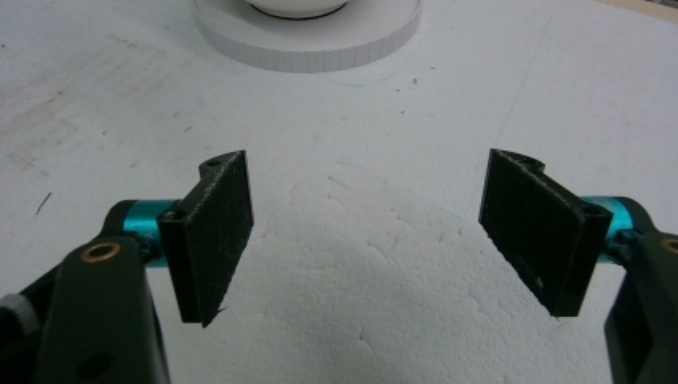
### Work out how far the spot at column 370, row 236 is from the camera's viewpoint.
About 153mm from the camera.

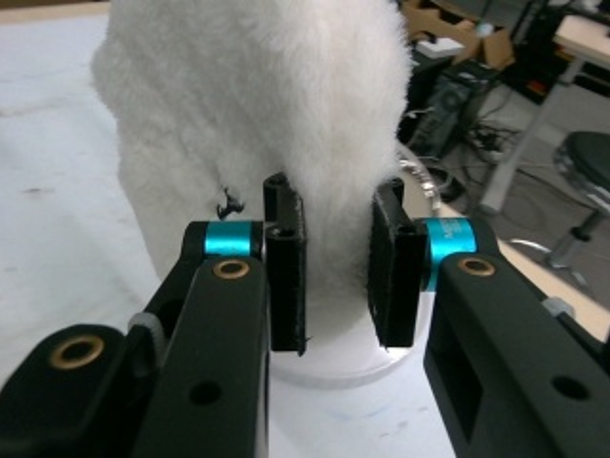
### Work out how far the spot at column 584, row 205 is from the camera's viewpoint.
About 1710mm from the camera.

